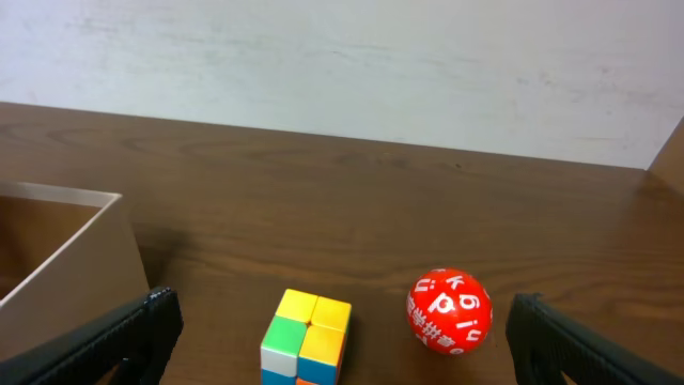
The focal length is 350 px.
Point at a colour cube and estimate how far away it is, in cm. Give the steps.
Position in the image: (305, 340)
Edges: (265, 334), (343, 349)
Span in the image = √((343 - 265)² + (349 - 334)²) = 79 px
Real span ≈ 4.9 cm
Distance from the camera = focal length · real span / span in the image = 350 · 4.9 / 79 = 21.7 cm
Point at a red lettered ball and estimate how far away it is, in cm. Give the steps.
Position in the image: (447, 299)
Edges: (420, 339), (478, 282)
Span in the image = √((478 - 420)² + (339 - 282)²) = 81 px
Real span ≈ 6.0 cm
Distance from the camera = focal length · real span / span in the image = 350 · 6.0 / 81 = 25.9 cm
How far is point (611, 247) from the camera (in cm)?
41.3
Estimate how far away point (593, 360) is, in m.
0.063
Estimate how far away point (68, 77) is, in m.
0.583
